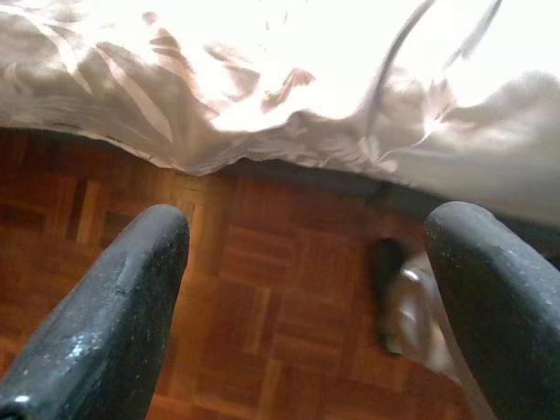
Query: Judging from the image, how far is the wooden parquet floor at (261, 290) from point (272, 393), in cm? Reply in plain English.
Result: The 3D distance between the wooden parquet floor at (261, 290) and point (272, 393) comes to 20.8 centimeters.
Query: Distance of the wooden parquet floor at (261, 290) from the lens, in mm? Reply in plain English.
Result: The range from the camera to the wooden parquet floor at (261, 290) is 741 millimeters.
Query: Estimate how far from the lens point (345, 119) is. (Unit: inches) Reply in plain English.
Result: In camera coordinates, point (345, 119) has a depth of 10.9 inches.
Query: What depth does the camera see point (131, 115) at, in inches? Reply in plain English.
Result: Point (131, 115) is at a depth of 13.6 inches.
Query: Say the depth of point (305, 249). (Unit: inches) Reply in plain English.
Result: Point (305, 249) is at a depth of 28.7 inches.
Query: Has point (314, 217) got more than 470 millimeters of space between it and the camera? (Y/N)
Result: Y
